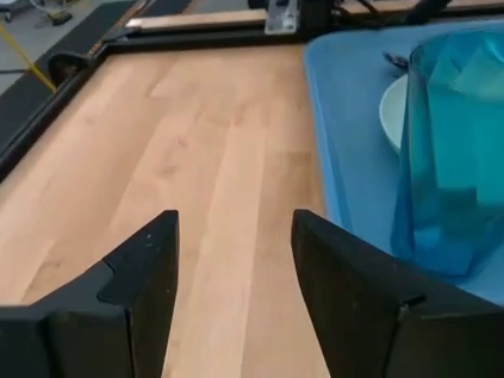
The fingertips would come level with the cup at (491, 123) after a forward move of 8.4 cm.
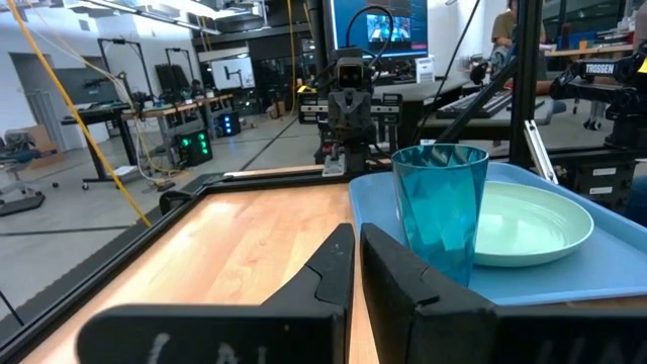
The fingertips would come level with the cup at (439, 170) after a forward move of 17.5 cm.
